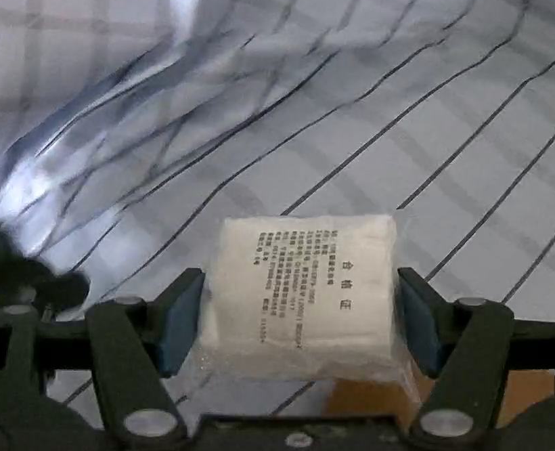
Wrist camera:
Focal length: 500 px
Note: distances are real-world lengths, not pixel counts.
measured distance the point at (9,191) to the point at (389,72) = 9.1 inches
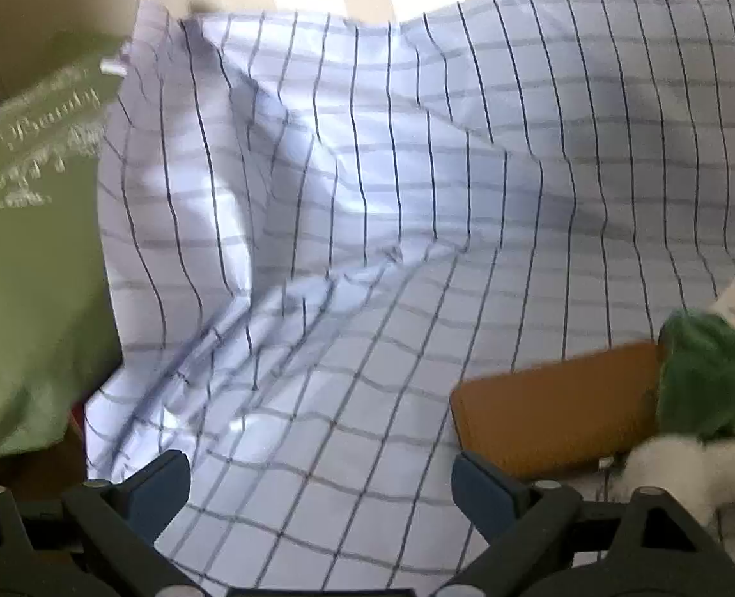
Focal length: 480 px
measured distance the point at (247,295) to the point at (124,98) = 7.4 inches
